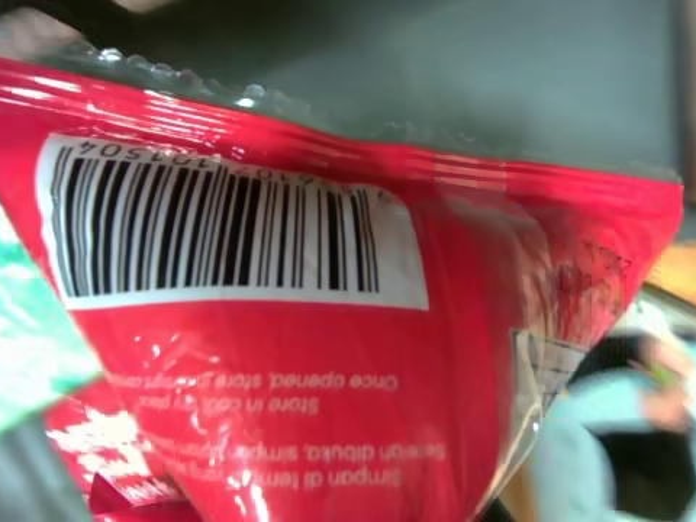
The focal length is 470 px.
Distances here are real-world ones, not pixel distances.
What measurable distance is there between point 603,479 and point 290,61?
11.9cm

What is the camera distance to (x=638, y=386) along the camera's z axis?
0.319 feet

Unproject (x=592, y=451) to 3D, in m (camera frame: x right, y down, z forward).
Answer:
(0.055, 0.043, 0.101)

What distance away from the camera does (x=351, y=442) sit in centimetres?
5.8

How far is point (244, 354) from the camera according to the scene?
0.059 metres

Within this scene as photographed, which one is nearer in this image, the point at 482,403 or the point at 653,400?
the point at 482,403

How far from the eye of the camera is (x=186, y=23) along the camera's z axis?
4.35 inches

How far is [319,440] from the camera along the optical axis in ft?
0.189

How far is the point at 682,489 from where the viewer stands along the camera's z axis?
95mm

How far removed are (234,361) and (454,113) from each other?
78 millimetres

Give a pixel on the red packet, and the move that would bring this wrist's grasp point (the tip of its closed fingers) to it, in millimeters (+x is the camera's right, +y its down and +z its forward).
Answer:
[354, 363], offset (-5, -21, -34)

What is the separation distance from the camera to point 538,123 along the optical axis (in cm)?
10.6

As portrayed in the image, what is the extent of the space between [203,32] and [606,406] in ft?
0.408

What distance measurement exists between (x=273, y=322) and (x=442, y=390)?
0.024m

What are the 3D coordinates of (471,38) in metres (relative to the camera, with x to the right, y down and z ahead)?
(0.028, -0.050, 0.103)

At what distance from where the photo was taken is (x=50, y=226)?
6.6 centimetres

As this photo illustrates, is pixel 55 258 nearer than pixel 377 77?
Yes
